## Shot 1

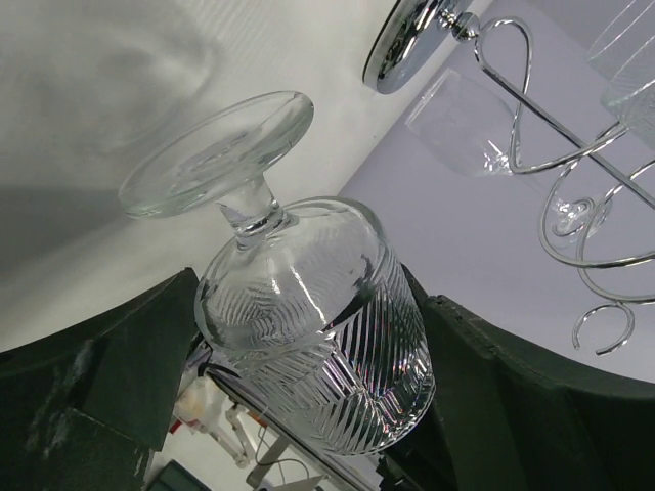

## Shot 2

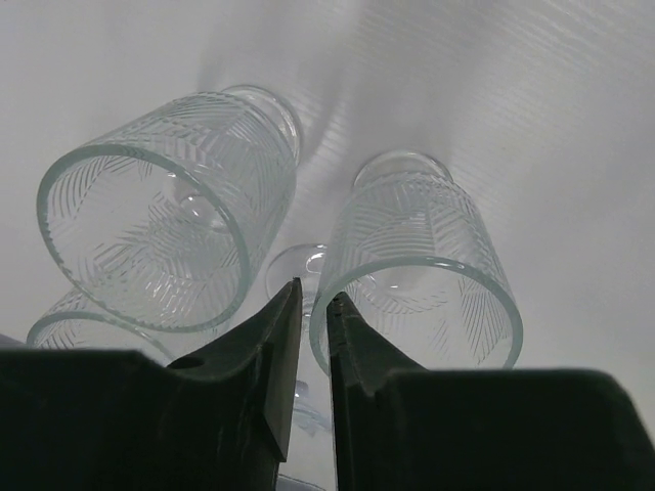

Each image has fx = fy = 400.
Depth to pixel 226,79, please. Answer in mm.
Relative to the camera, pixel 226,79 sits at a depth of 202 mm.

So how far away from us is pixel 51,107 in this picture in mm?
The distance from the camera to pixel 51,107 is 221 mm.

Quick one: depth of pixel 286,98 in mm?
From the viewpoint of this photo, pixel 286,98 is 203 mm away.

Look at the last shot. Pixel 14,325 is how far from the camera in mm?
The distance between the lens and pixel 14,325 is 327 mm.

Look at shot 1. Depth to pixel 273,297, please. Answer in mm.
The z-distance from the camera to pixel 273,297 is 120 mm.

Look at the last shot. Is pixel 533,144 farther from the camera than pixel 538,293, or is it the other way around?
Between pixel 533,144 and pixel 538,293, the more distant from the lens is pixel 538,293.

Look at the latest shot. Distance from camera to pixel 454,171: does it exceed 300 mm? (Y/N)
N

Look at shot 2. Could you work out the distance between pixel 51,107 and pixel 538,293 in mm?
The distance separating pixel 51,107 and pixel 538,293 is roughly 305 mm.

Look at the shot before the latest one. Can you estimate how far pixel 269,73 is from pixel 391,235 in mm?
Between pixel 391,235 and pixel 269,73, the distance is 760 mm.

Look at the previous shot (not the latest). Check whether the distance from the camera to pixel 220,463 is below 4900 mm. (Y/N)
Y

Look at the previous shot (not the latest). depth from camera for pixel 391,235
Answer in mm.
The z-distance from the camera to pixel 391,235 is 900 mm.

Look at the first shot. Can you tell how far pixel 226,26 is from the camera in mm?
Measured from the camera, pixel 226,26 is 113 mm away.

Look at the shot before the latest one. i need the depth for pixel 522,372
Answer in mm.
The range from the camera to pixel 522,372 is 75 mm.

